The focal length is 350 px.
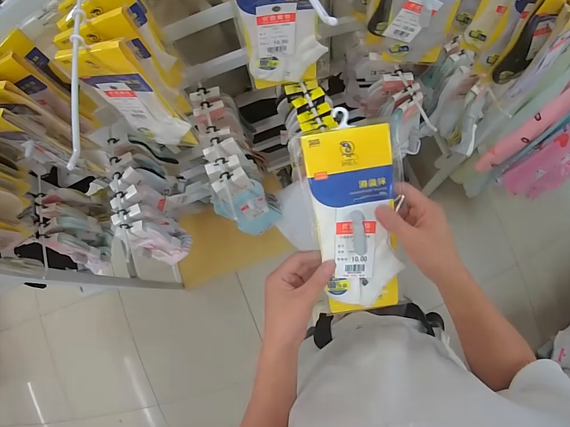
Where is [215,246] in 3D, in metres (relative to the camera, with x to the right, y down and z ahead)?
(-0.327, 0.153, 1.627)

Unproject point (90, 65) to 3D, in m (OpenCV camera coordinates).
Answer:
(-0.202, -0.150, 0.299)

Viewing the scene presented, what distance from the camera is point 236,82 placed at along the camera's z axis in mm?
765

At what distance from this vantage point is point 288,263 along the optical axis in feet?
1.375

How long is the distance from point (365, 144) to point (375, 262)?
0.143 m

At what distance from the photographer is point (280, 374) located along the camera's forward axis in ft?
1.337

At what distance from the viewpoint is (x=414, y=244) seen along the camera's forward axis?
364mm

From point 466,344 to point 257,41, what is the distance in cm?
45.0

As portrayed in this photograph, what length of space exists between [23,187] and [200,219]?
1.139 metres

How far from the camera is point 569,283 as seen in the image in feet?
4.530

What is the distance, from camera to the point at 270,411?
41.0 cm

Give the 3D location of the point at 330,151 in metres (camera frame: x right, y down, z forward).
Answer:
(0.046, -0.063, 0.352)

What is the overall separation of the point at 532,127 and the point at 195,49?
2.766 feet

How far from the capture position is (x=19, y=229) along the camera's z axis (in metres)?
0.504

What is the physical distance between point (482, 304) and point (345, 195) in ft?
0.675

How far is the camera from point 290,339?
0.401m

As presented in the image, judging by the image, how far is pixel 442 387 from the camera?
28.9 cm
